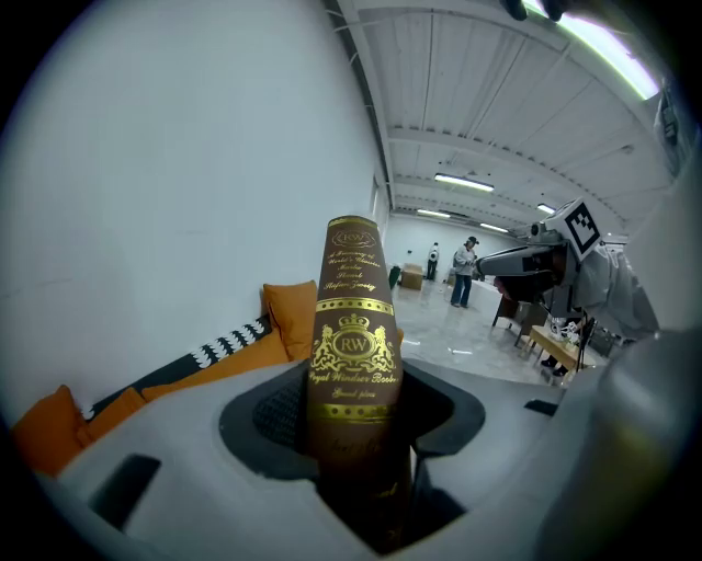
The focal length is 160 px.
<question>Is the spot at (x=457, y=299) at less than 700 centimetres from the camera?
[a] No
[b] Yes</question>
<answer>b</answer>
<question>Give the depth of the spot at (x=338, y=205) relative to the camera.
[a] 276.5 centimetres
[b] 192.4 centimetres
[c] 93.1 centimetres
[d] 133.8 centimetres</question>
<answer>d</answer>
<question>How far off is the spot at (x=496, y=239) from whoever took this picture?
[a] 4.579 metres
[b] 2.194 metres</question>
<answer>a</answer>
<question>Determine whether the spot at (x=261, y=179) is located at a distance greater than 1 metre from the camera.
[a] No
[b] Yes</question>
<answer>a</answer>
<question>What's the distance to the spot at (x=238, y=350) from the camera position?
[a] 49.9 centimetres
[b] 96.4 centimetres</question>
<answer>a</answer>
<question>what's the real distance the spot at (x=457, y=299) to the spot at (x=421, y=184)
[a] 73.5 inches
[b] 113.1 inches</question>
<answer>b</answer>
